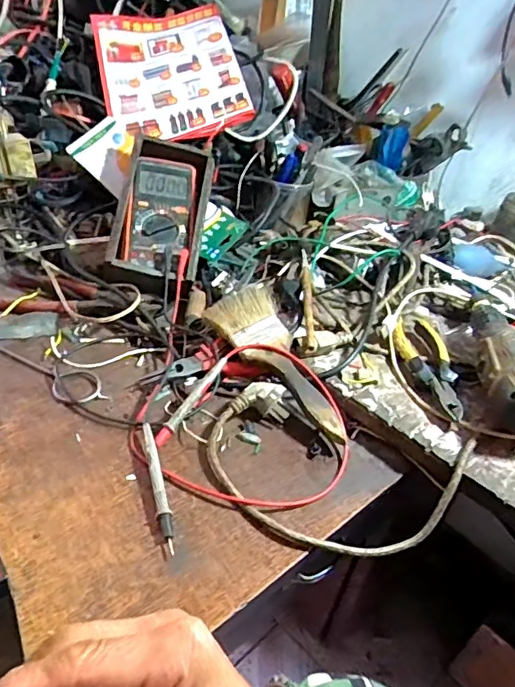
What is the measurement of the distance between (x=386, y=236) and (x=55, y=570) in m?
0.592

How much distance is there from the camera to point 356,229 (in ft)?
2.450

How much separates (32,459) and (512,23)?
88.4cm

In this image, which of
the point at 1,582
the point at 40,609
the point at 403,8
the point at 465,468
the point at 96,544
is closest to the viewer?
the point at 1,582

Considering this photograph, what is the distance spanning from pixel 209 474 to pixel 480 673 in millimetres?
982

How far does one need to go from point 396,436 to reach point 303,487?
4.26 inches

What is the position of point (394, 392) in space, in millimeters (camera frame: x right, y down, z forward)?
(140, 50, 545)

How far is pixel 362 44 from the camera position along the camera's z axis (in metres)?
1.044

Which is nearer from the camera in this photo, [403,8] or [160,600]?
[160,600]

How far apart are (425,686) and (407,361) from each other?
997 mm

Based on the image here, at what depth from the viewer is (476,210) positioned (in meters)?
1.026

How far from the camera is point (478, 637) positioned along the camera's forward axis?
106.9cm

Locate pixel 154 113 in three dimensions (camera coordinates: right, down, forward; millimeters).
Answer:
(-157, -350, 803)

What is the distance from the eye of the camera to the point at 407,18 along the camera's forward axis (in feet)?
3.056

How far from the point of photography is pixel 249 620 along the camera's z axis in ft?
3.822

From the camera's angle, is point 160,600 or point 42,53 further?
point 42,53

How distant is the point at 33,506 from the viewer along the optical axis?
0.402 m

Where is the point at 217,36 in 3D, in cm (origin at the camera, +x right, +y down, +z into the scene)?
(-6.6, -50.2, 86.8)

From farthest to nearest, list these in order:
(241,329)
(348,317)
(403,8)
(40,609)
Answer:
(403,8) > (348,317) > (241,329) > (40,609)

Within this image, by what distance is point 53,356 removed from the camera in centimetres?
54.4

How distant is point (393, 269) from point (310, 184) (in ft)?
0.707

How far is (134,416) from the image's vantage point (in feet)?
1.630

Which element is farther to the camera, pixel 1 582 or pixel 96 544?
pixel 96 544
